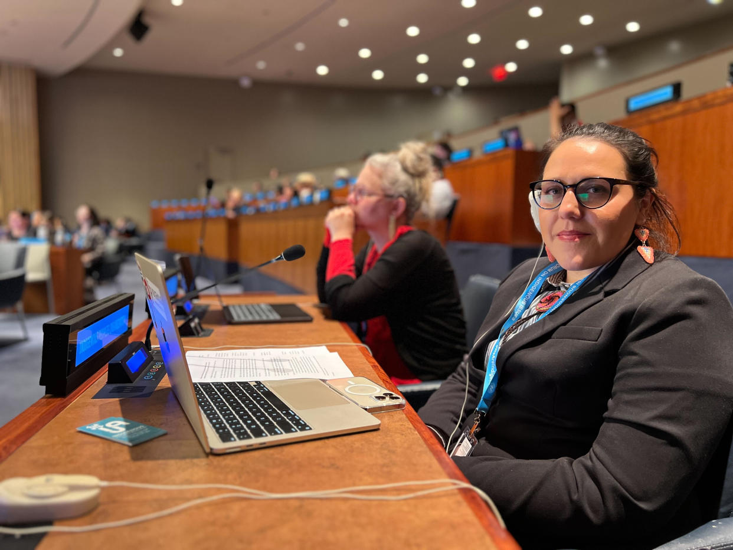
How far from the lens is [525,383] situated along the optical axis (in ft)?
3.14

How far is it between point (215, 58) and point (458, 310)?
11.2 metres

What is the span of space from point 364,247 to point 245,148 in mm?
12220

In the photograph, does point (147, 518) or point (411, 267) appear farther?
point (411, 267)

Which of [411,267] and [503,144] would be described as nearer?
[411,267]

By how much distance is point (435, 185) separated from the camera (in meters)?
3.53

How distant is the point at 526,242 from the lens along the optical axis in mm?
3232

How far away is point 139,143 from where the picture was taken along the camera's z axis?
1301 centimetres

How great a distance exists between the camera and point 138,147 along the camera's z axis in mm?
13008

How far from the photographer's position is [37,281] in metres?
5.23

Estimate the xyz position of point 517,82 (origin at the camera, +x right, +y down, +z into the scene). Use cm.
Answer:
(352, -449, 1258)

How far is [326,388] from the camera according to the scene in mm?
1020

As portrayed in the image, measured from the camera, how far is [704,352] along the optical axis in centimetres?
76

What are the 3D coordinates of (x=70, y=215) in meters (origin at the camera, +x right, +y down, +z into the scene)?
(-6.89, -1.39, 12.57)

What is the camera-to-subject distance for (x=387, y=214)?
2.04m

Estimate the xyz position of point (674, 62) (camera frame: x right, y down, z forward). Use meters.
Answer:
(5.02, -3.46, 8.79)

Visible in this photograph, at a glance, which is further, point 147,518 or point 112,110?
point 112,110

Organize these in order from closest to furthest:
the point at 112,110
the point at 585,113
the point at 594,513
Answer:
1. the point at 594,513
2. the point at 585,113
3. the point at 112,110

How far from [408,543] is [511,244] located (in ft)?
9.31

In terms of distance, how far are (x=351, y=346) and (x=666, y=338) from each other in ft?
2.74

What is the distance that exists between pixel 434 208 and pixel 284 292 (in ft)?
10.3

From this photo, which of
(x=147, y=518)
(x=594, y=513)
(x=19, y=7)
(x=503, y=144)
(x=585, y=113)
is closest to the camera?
(x=147, y=518)

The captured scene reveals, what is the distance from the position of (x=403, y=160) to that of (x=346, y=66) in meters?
10.6
